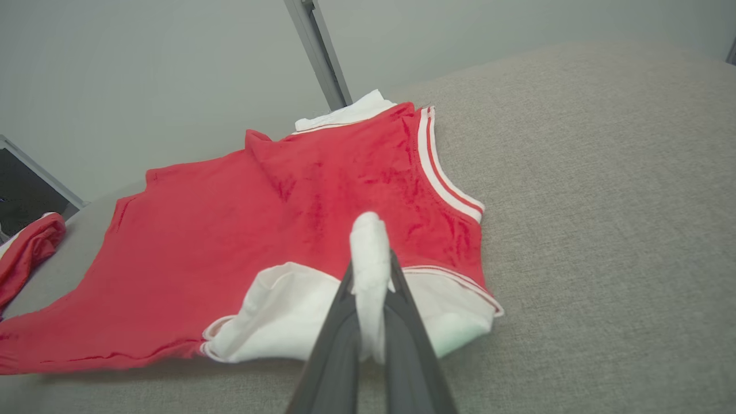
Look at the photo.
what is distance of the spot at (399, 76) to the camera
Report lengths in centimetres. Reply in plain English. Looks like 71.1 cm.
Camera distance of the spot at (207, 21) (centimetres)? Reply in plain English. About 63.0 cm.
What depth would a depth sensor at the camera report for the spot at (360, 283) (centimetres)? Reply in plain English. I'd say 8.0 cm.
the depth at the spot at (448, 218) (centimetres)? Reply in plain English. 20.1 cm.
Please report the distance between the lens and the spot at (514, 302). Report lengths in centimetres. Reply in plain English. Approximately 16.4 cm.
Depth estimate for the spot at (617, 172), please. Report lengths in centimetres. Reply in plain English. About 19.8 cm.
